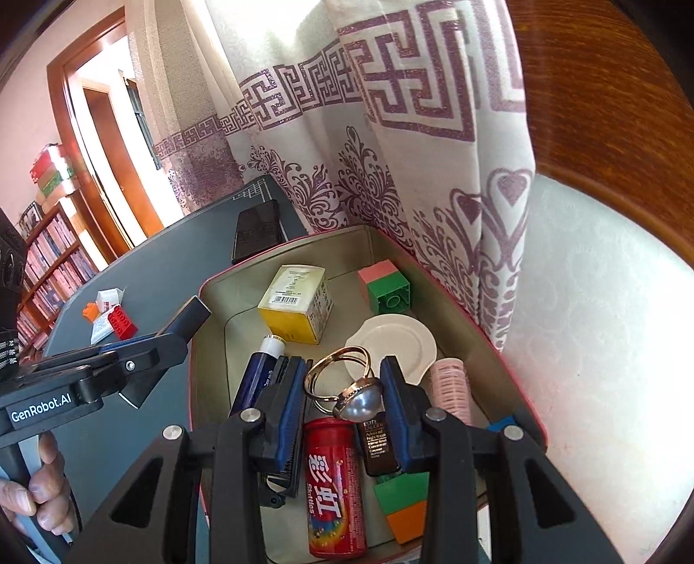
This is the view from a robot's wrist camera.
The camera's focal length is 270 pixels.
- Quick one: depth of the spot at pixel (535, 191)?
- About 0.080 m.
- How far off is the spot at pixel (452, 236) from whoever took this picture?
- Its depth is about 0.114 m.
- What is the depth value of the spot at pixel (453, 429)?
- About 0.070 m from the camera.
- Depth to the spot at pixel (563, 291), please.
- 0.087 m, roughly.
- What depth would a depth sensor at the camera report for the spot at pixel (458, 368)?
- About 0.163 m.
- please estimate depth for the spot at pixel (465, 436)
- Close to 0.065 m.
